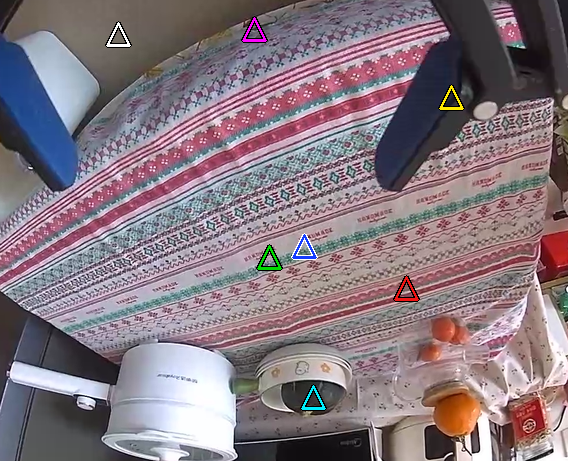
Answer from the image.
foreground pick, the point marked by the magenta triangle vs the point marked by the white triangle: point marked by the magenta triangle
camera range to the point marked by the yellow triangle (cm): 7.4
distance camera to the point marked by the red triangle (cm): 48.7
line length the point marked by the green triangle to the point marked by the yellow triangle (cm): 36.8
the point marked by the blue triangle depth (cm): 42.2
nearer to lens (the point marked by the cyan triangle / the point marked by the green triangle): point marked by the green triangle
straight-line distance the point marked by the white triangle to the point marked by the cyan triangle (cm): 67.2
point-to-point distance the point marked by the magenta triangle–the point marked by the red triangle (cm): 38.7
